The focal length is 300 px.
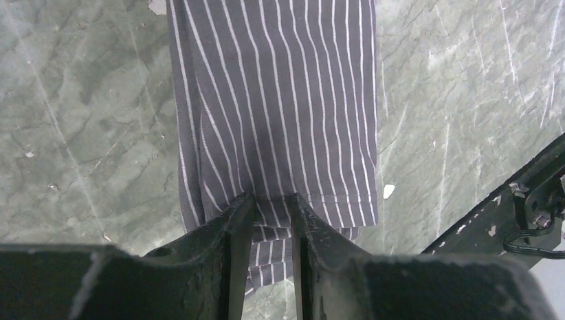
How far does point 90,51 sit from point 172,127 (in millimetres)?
41

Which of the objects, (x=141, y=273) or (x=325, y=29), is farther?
(x=325, y=29)

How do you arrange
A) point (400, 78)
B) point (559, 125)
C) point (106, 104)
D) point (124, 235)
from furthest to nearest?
1. point (559, 125)
2. point (400, 78)
3. point (124, 235)
4. point (106, 104)

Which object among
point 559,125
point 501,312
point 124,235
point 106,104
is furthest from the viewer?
point 559,125

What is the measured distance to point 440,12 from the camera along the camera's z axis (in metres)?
0.161

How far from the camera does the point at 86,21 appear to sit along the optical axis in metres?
0.107

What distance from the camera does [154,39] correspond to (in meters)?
0.116

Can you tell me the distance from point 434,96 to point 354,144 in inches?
2.48

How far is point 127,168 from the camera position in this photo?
0.422 feet

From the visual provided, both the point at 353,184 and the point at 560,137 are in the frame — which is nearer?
the point at 353,184

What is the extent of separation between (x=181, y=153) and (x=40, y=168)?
54mm

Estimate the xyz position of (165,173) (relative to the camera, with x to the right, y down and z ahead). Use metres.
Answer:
(-0.053, 0.006, 0.135)

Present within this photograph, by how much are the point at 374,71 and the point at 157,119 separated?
110 millimetres

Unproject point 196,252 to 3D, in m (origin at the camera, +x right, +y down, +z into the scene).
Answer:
(-0.022, 0.023, 0.074)

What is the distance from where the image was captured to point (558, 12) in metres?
0.194

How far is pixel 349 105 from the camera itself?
155 millimetres

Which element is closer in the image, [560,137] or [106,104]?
[106,104]

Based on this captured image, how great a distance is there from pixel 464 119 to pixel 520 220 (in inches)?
5.25

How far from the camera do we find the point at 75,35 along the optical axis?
0.351ft

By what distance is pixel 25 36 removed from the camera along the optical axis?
10.2cm

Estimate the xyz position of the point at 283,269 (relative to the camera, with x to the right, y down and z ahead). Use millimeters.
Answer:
(1, 63, 172)

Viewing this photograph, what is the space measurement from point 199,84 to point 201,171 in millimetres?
39

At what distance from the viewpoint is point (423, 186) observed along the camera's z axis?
202 millimetres
